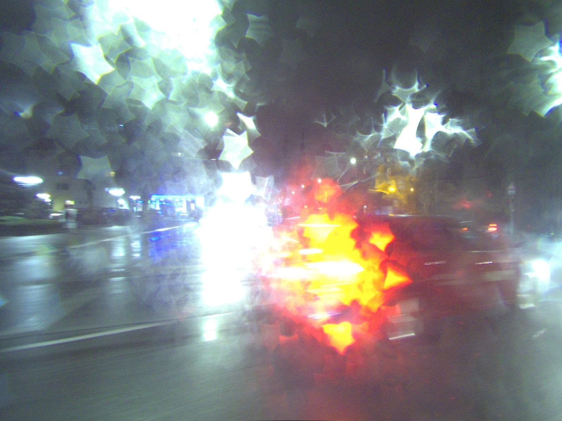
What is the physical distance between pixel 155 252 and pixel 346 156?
64.7 feet

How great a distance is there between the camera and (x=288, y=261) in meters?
4.06

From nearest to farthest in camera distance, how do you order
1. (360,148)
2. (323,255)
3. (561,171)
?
(323,255) → (360,148) → (561,171)

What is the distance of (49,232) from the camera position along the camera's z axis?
23510 millimetres

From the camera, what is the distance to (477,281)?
458cm

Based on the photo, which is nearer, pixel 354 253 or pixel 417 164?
pixel 354 253

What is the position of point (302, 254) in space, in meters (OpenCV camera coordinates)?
(0.25, 0.47, 3.83)

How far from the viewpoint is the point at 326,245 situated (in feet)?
12.1

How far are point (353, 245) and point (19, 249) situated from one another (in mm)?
15031

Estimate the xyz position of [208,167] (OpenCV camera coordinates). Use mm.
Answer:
(-11432, -6563, 55216)

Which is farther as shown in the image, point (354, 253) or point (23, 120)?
point (23, 120)

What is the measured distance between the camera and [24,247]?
1485cm

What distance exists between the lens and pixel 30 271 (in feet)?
31.3

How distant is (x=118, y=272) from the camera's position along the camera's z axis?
899 cm

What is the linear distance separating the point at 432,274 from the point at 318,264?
1547 millimetres

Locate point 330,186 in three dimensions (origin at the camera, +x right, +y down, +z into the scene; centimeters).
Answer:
(93, -42, 637)

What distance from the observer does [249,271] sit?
347 inches

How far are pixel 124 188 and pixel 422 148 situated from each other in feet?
192

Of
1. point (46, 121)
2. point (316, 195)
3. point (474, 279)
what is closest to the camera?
point (474, 279)

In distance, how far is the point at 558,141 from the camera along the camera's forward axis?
128 feet

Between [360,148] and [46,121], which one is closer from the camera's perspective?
[360,148]

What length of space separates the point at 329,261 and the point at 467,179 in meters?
55.2

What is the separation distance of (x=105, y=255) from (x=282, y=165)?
17.5 m
